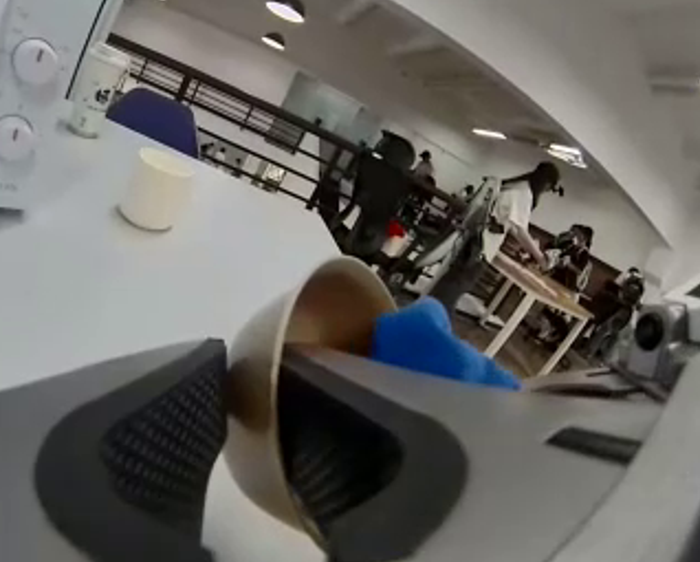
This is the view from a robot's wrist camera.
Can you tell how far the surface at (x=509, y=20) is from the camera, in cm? around 232.8 cm
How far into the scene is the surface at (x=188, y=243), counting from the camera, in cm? around 41.6 cm
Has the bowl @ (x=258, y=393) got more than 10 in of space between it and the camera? no
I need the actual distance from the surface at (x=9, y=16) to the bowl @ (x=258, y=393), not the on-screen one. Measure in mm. around 302 mm
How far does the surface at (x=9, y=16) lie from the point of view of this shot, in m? around 0.100 m
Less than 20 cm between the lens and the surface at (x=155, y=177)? no
